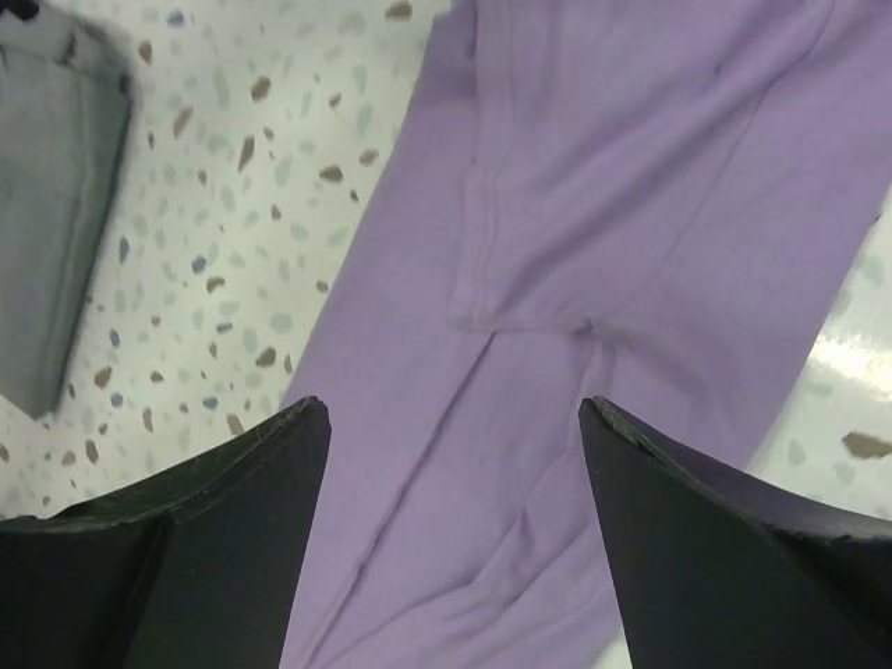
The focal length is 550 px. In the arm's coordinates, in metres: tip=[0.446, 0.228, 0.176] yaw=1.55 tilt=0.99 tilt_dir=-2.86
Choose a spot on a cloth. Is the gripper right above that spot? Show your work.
Cloth: pixel (623, 208)
Where the gripper would land: (574, 390)
Offset right in the picture ≈ 0.027 m
Offset up in the picture ≈ 0.094 m
Picture right, in the arm's axes = (cos(yaw), sin(yaw)) = (cos(1.55), sin(1.55)) = (0.021, 1.000)
Picture up, in the arm's axes = (-sin(yaw), cos(yaw)) = (-1.000, 0.021)
Move = offset right × picture right + offset up × picture up = 0.027 × (0.021, 1.000) + 0.094 × (-1.000, 0.021) = (-0.093, 0.029) m
New position = tip + move = (0.446, 0.228) + (-0.093, 0.029) = (0.353, 0.257) m
Length of the move = √((-0.093)² + 0.029²) = 0.097 m
Lined up (within 0.02 m)? 0.097 ≥ 0.02, so no
